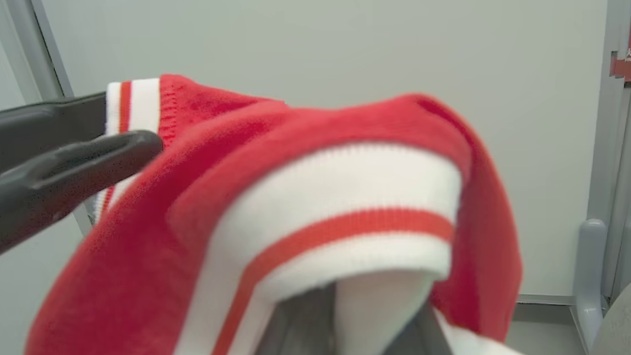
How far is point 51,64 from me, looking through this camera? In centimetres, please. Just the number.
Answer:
84.5
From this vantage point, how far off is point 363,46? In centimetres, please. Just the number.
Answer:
65.6
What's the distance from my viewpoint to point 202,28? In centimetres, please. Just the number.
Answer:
72.5
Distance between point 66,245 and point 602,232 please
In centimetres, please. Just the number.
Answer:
96.1
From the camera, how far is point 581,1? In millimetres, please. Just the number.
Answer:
542
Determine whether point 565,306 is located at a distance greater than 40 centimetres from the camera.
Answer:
Yes.
